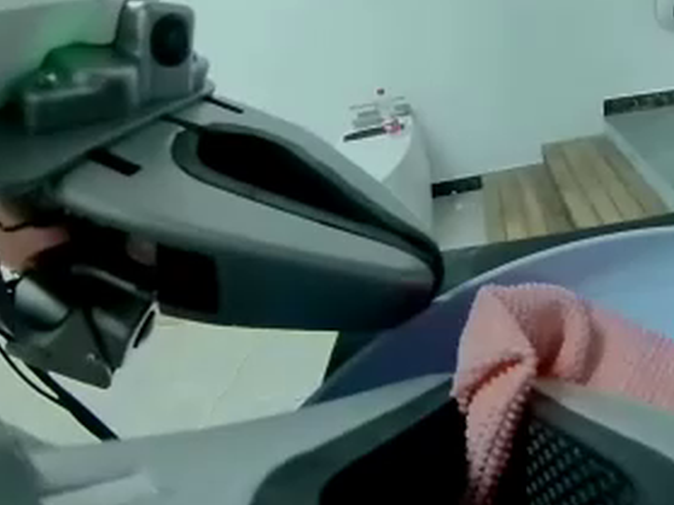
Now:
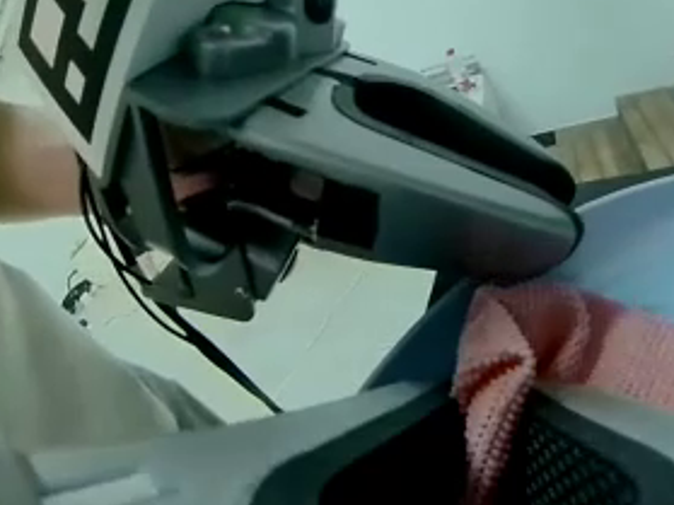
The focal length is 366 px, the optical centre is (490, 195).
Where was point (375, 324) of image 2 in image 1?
[290, 372]
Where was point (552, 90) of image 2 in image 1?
[480, 134]
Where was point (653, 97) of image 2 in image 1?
[577, 146]
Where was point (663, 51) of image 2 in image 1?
[587, 103]
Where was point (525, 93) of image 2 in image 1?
[454, 136]
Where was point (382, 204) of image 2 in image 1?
moved
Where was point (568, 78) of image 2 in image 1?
[496, 124]
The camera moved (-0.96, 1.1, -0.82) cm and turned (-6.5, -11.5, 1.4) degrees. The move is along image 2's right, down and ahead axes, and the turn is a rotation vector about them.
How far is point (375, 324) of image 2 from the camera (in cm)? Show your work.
Same point in image 1: (290, 372)
Lens distortion: too large to triangulate
Depth by eye ≈ 140.2 cm
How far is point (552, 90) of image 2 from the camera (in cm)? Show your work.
Same point in image 1: (480, 134)
Lens distortion: small
Corrected for the turn = (480, 134) rotated by (6.5, 11.5, -1.4) degrees = (553, 88)
Disparity in y = 88 - 90 = -2 px, too small to triangulate
Depth by eye ≈ 182.2 cm
